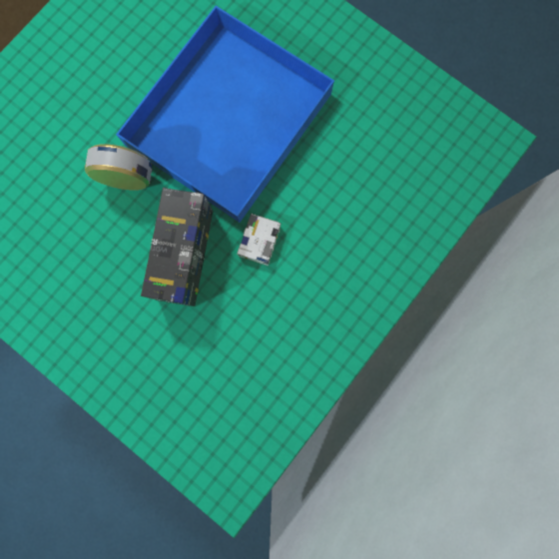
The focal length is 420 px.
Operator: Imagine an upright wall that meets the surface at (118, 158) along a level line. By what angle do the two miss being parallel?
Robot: 71°
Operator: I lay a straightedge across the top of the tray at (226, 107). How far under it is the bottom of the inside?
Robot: 33 millimeters
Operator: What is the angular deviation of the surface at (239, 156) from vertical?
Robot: 90°
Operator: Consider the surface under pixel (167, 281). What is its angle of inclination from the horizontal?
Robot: 0°
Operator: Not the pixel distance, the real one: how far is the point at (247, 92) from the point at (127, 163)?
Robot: 223 millimeters
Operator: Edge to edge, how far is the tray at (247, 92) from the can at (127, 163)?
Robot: 5 millimeters
